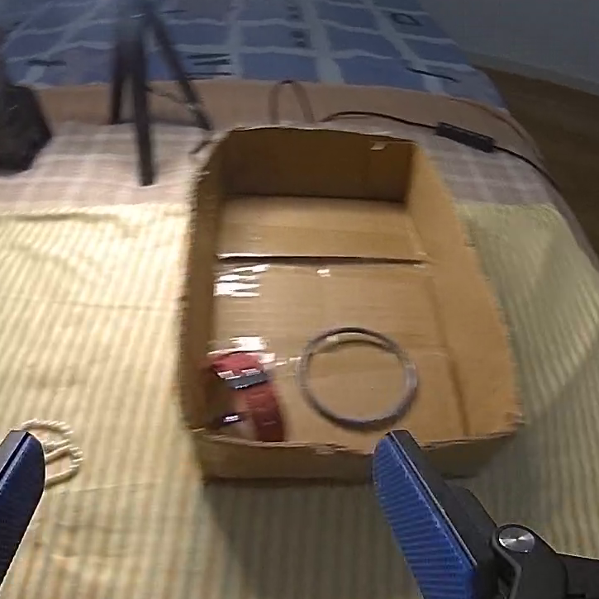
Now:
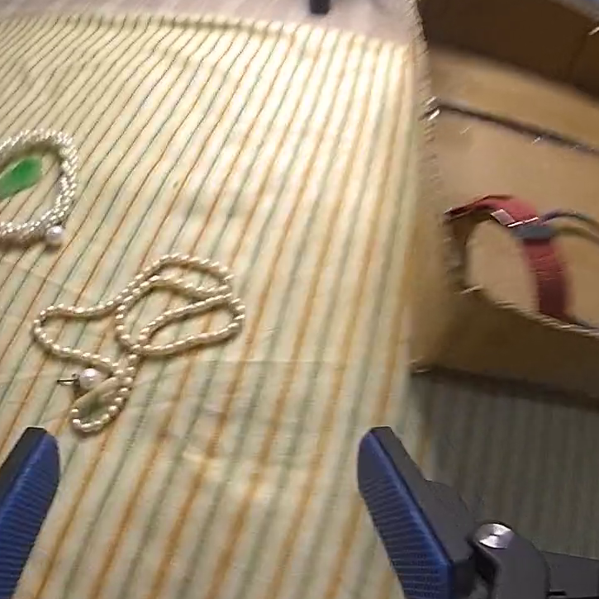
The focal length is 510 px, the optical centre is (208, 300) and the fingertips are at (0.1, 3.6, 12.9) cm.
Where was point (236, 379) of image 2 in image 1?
[80, 502]
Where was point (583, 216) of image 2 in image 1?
[356, 328]
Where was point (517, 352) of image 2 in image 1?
[256, 465]
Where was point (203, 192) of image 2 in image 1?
[50, 369]
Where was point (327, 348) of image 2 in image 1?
[140, 473]
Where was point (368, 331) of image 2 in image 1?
[168, 457]
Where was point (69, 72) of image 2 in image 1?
out of view
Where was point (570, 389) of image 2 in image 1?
[326, 478]
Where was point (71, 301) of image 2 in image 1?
out of view
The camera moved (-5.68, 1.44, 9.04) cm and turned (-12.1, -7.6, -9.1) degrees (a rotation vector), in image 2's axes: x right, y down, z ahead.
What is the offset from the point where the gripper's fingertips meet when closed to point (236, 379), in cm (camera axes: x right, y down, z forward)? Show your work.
Same point in image 1: (80, 502)
Lens distortion: too large to triangulate
Depth by eye ≈ 19.0 cm
Right of the camera = (x - centre x) × depth / focal length = (236 - 208) × 19.0 / 510 = 1.0 cm
Down from the camera = (y - centre y) × depth / focal length = (379 - 300) × 19.0 / 510 = 2.9 cm
From the fingertips = (right, down, depth) - fingertips = (1.0, 2.9, 19.0) - (0.1, 3.6, 12.9) = (0.9, -0.7, 6.1) cm
Between the fingers? no
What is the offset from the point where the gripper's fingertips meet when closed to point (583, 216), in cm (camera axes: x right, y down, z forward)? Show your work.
Same point in image 1: (356, 328)
Lens distortion: too large to triangulate
Depth by eye ≈ 21.0 cm
Right of the camera ≈ 19.5 cm
Down from the camera ≈ -4.3 cm
From the fingertips = (right, down, depth) - fingertips = (19.5, -4.3, 21.0) - (0.1, 3.6, 12.9) = (19.4, -7.9, 8.1) cm
Between the fingers? no
